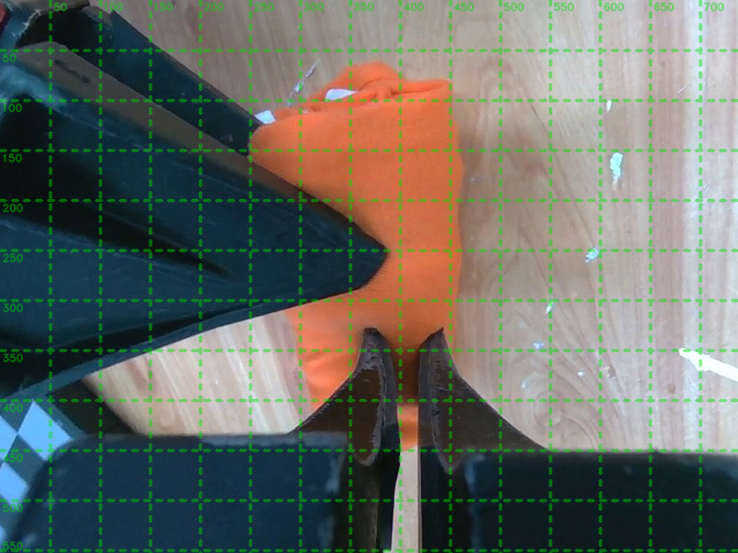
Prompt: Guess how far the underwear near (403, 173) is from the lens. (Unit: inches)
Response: The underwear near (403, 173) sits about 5 in away.

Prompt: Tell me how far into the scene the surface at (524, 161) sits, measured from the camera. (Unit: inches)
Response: The surface at (524, 161) sits about 5 in away.

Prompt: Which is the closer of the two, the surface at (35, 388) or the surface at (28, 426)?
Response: It looks like the surface at (35, 388) is nearer.

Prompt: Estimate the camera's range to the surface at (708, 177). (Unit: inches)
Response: 5 in or so.

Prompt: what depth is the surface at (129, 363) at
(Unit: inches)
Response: I'd say 10 in.

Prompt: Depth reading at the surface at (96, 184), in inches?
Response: Roughly 4 in from the viewpoint.

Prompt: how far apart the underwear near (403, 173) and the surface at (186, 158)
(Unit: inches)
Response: roughly 2 in

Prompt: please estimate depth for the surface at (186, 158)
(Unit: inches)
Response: The surface at (186, 158) sits about 4 in away.

